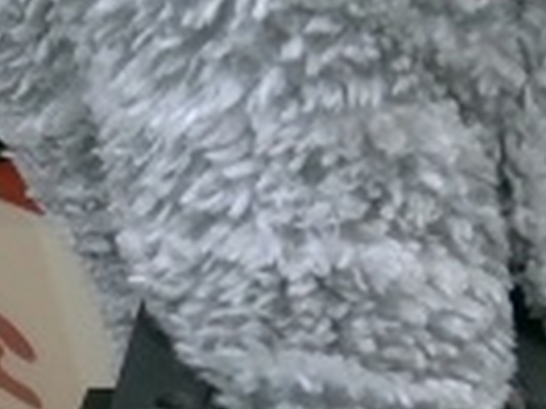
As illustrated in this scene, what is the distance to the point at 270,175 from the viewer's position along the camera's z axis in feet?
0.255

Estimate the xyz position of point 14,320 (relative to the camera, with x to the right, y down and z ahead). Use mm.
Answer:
(-56, 25, 193)

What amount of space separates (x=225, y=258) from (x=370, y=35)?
2.3cm

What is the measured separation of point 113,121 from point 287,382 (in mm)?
28

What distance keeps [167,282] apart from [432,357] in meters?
0.024

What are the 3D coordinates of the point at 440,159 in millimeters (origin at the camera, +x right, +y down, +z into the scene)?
(14, -4, 78)

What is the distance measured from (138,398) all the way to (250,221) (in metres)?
0.018

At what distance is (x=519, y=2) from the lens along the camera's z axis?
0.080 metres

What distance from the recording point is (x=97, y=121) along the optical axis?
85 millimetres

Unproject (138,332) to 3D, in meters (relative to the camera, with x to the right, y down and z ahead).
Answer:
(-0.013, 0.012, 0.086)

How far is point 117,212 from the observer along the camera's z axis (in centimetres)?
8.5

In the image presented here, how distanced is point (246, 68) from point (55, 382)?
0.474 ft

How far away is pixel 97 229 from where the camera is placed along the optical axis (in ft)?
0.304

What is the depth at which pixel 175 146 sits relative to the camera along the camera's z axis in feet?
0.261

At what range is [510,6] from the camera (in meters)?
0.080

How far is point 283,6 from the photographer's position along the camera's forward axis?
76mm

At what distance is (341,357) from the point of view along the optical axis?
0.077m

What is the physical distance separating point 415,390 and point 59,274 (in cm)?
11.2
